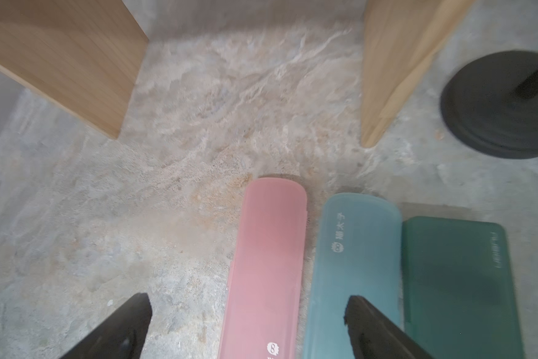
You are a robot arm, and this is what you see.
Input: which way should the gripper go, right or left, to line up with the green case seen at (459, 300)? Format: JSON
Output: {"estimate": "right"}
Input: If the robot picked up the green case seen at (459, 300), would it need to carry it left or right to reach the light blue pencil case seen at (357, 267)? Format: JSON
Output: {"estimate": "left"}
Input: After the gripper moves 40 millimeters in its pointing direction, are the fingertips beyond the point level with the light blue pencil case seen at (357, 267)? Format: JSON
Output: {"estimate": false}
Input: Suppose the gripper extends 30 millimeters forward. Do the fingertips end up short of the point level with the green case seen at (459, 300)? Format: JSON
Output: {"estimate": true}
